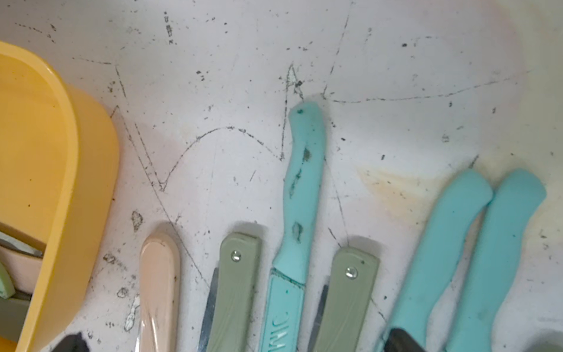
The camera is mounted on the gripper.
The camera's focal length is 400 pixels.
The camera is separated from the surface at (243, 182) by 22.5 cm.
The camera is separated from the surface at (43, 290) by 16.5 cm.
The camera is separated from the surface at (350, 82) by 22.0 cm.
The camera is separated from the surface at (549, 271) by 21.3 cm.
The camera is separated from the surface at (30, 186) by 23.2 cm.
